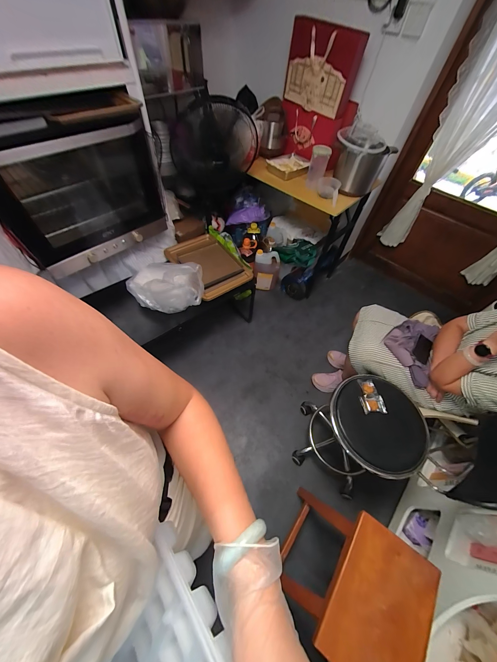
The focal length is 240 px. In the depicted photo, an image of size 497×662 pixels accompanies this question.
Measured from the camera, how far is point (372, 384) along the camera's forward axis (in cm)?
97.9

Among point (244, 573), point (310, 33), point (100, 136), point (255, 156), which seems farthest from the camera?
point (255, 156)

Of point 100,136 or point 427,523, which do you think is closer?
point 100,136

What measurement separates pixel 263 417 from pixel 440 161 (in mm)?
1915

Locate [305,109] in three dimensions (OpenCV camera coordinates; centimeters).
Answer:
(31.5, -123.9, 134.2)

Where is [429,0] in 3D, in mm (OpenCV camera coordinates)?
(752, -1376, 1002)

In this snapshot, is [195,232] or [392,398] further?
[195,232]

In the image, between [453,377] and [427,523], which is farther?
[427,523]

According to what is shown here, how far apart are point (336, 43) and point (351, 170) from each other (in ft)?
1.648

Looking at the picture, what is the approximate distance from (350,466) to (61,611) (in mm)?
1323

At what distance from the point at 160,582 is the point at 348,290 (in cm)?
202.4

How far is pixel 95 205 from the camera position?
1434 millimetres

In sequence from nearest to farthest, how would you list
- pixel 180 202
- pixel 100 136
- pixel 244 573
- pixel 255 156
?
pixel 244 573, pixel 100 136, pixel 255 156, pixel 180 202

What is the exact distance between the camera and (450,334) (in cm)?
112.3

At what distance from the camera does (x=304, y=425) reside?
139.7 cm

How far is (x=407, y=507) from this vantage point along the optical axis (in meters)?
1.133

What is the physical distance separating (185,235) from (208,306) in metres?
0.898

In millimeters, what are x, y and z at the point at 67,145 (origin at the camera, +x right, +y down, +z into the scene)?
(-644, -659, 851)

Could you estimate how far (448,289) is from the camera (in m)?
1.898

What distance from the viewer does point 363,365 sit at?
3.699 feet

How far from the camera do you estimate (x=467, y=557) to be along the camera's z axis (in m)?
0.855

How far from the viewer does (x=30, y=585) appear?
0.121 metres

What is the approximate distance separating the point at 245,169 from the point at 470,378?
5.274ft
